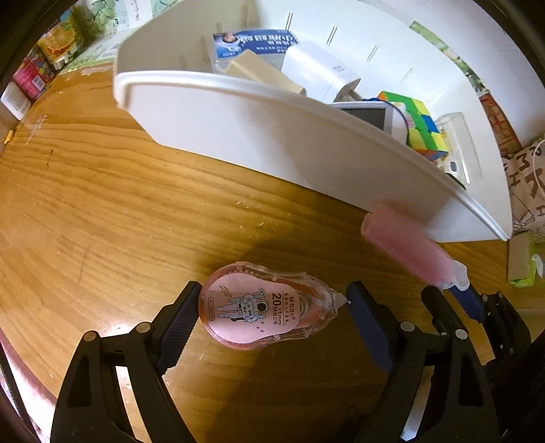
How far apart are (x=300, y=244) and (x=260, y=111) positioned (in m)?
0.094

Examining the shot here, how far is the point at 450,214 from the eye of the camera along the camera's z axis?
9.8cm

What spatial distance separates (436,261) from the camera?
4.59 inches

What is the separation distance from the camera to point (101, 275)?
0.118 m

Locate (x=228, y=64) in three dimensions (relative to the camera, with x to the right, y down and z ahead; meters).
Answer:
(-0.036, -0.130, 0.126)

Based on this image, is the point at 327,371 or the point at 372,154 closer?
the point at 372,154

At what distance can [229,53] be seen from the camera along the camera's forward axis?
125 millimetres

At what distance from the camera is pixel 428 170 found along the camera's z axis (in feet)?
0.236

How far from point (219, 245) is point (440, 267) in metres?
0.163

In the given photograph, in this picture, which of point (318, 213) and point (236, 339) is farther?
point (318, 213)

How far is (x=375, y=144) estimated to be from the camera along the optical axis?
7.1 centimetres

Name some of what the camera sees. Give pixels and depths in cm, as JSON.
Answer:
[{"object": "wooden bench", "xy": [102, 204], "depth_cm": 12.6}, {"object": "pink correction tape dispenser", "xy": [262, 307], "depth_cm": 9.8}]

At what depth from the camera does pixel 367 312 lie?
84 mm

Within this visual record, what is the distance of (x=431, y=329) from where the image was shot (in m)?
0.153

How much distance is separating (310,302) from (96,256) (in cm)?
15.9

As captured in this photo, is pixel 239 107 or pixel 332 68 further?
pixel 332 68

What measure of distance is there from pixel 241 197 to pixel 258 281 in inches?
2.56

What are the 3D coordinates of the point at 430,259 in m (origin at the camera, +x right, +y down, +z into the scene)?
(0.112, 0.023, 0.117)
